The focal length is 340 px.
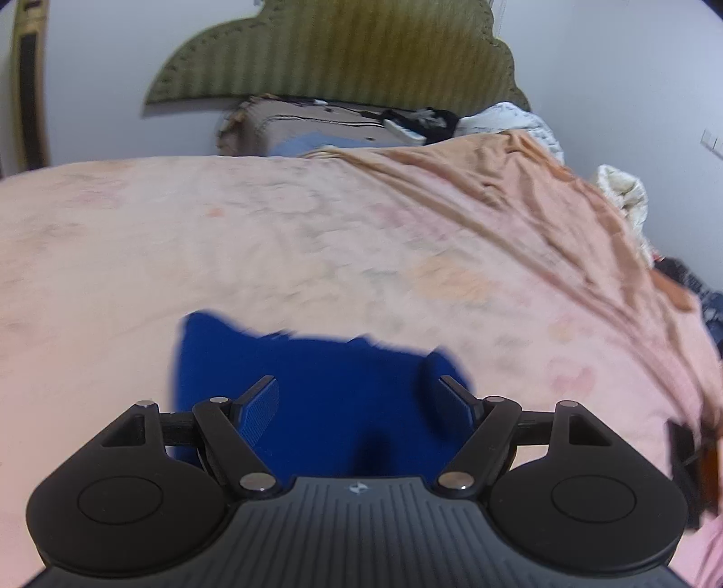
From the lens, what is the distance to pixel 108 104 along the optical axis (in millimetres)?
843

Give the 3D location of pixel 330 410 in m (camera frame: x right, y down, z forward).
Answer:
(-0.016, 0.075, 0.217)

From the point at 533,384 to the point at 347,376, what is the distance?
0.189 meters

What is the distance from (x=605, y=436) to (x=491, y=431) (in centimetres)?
3.3

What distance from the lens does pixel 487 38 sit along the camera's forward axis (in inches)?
48.38

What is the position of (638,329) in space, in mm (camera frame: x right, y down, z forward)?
(428, 47, 372)

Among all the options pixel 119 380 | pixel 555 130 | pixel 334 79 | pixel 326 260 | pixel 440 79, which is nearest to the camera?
pixel 119 380

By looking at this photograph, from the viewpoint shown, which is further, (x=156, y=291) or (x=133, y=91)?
(x=133, y=91)

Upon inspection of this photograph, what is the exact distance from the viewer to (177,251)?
323 mm

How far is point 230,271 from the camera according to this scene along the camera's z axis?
0.319 metres

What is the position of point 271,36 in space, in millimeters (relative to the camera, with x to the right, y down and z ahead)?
(-310, -967, 938)

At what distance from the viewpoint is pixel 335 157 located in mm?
596

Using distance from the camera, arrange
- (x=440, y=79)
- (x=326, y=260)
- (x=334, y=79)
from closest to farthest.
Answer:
(x=326, y=260) < (x=334, y=79) < (x=440, y=79)

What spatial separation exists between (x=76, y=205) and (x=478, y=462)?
1.754 feet

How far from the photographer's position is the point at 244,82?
1.034 meters

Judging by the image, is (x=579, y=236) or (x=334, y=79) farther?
(x=334, y=79)

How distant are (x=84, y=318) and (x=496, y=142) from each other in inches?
30.70

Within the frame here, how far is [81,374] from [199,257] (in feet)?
0.567

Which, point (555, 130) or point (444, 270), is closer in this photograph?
point (444, 270)

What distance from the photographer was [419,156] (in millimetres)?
601

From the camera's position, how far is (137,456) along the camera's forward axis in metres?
0.060

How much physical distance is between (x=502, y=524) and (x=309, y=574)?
0.113 ft

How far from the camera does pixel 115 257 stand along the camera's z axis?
0.295 m
